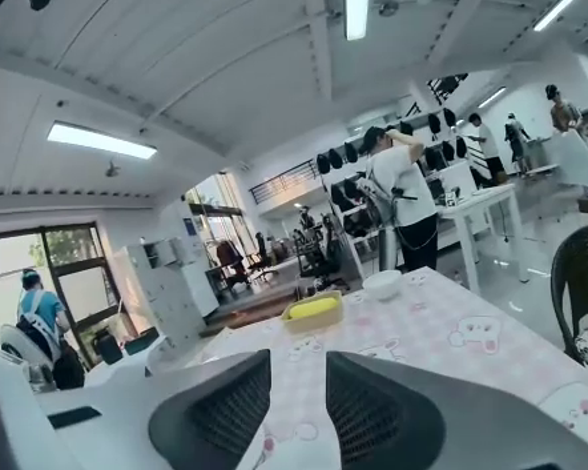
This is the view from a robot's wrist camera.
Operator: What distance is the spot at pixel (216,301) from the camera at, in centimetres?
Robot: 391.4 cm.
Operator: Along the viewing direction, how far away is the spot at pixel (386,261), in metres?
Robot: 1.534 m.
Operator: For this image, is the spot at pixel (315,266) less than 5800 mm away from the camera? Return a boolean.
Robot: True
